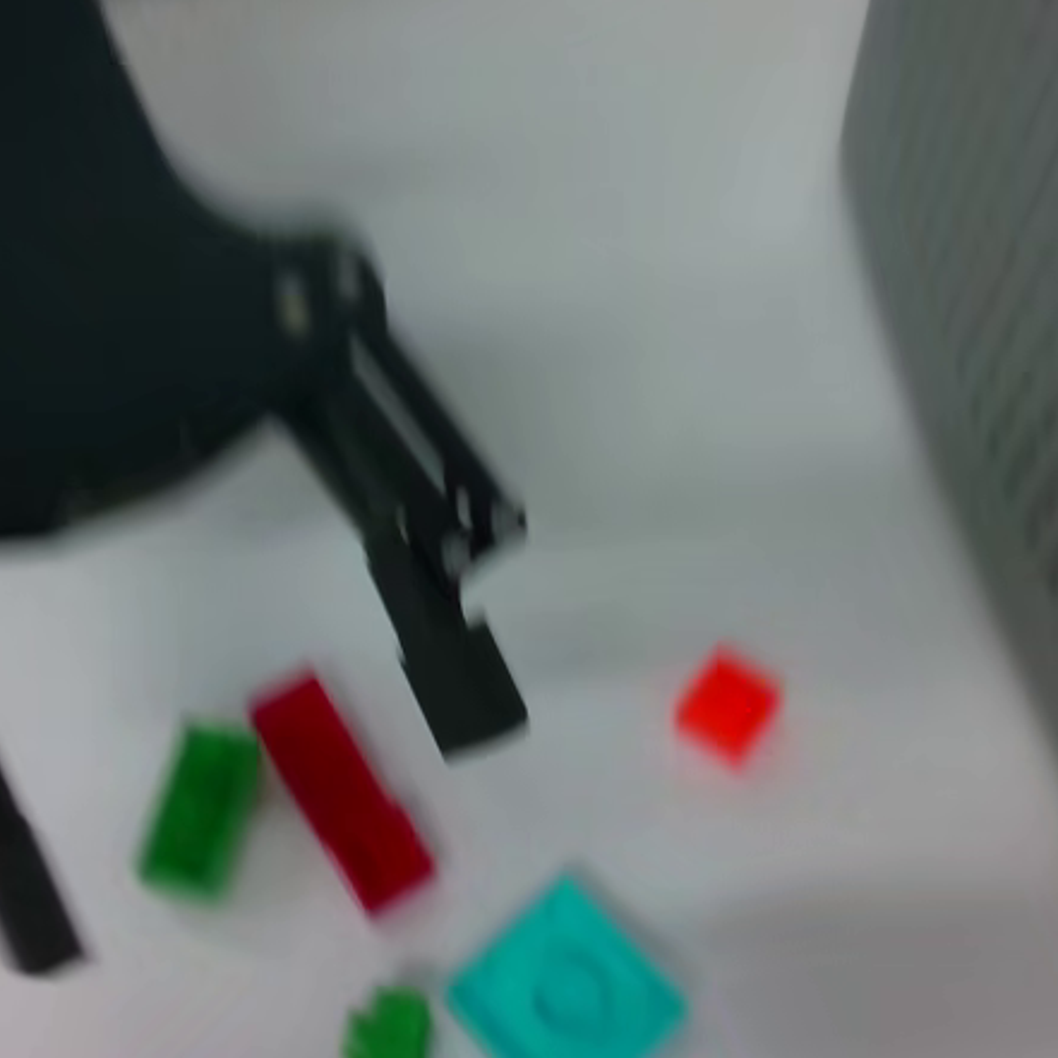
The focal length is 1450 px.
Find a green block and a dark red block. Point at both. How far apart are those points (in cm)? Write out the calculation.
Green block: at (200, 804), depth: about 28.4 cm
Dark red block: at (339, 790), depth: about 28.8 cm
Difference across the image: about 2.7 cm
Depth difference = 28.8 - 28.4 = 0.4 cm
Distance = sqrt(difference across the image^2 + depth difference^2) = sqrt(2.7^2 + 0.4^2) = 2.7 cm
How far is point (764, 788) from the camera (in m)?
0.294
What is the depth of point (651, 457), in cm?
33.7
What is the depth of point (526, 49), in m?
0.414
